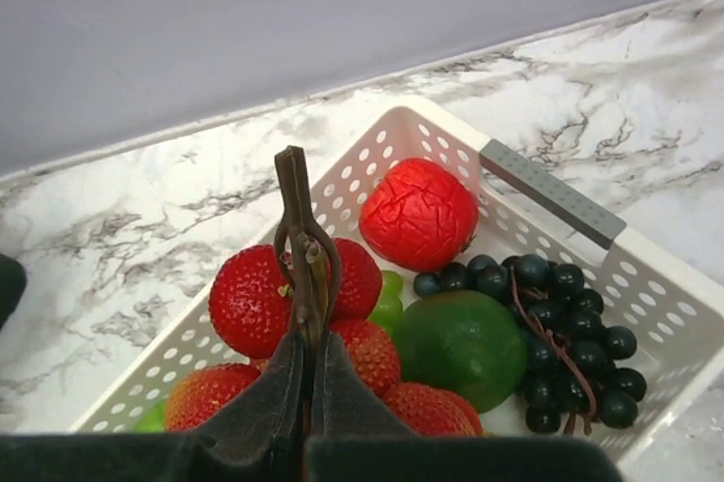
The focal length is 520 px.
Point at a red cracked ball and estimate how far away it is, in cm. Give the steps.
Location: (418, 214)
Opposite edges: (376, 185), (463, 250)
Span in pixels = sqrt((463 - 376)^2 + (250 - 185)^2) = 109 px
Real span ≈ 6.3 cm
Depth = focal length * real span / span in pixels = 520 * 6.3 / 109 = 30.1 cm
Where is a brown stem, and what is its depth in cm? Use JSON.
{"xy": [297, 224], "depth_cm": 12.3}
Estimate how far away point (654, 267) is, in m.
0.224
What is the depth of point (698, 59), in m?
0.334
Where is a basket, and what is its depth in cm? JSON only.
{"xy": [678, 305], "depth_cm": 22.8}
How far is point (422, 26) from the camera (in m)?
0.377
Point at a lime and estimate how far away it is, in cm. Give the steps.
Location: (461, 340)
Opposite edges: (400, 317), (524, 372)
Span in pixels = sqrt((524 - 400)^2 + (372 - 317)^2) = 136 px
Real span ≈ 6.8 cm
Depth = focal length * real span / span in pixels = 520 * 6.8 / 136 = 26.0 cm
